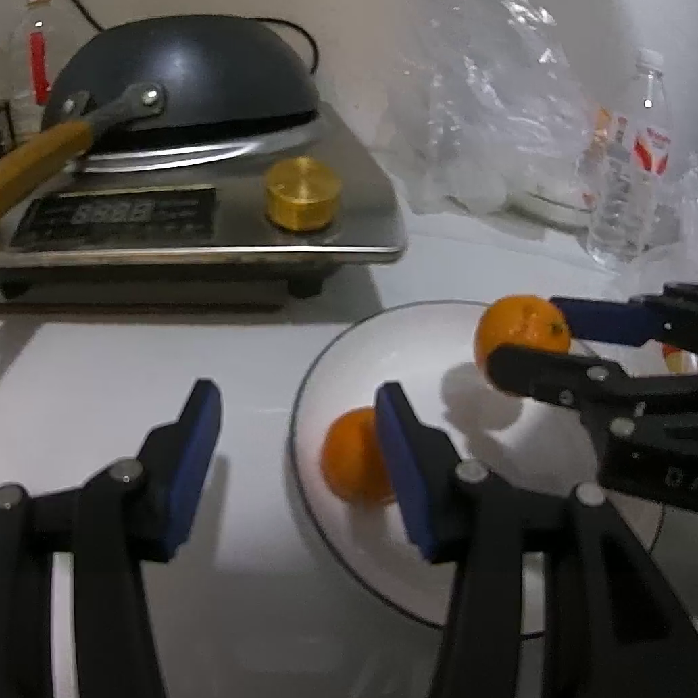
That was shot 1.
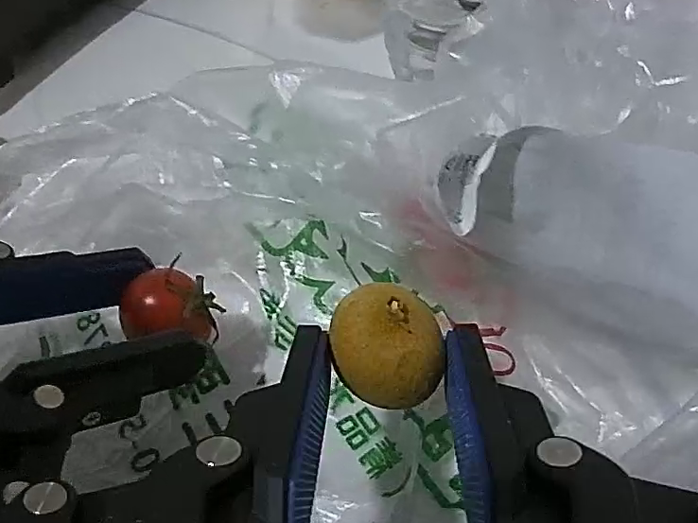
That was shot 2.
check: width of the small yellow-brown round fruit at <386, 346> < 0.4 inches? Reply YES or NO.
NO
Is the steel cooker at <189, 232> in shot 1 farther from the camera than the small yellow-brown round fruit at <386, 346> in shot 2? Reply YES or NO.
YES
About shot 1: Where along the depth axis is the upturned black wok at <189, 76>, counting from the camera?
11.4 inches
